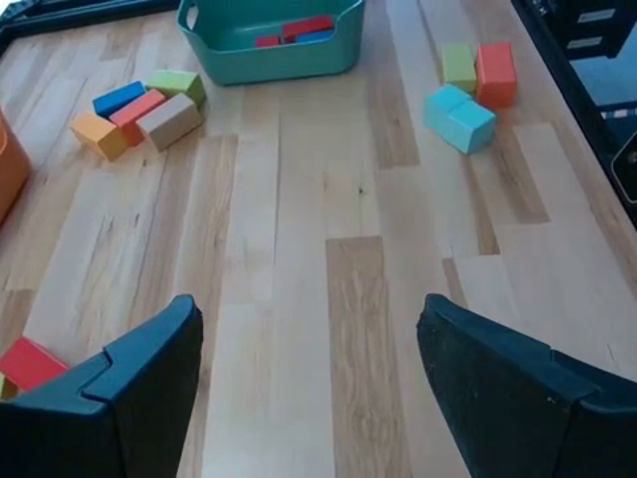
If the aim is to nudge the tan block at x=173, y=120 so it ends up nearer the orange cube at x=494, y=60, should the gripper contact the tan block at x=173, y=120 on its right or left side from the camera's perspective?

left

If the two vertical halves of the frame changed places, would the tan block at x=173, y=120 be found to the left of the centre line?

no

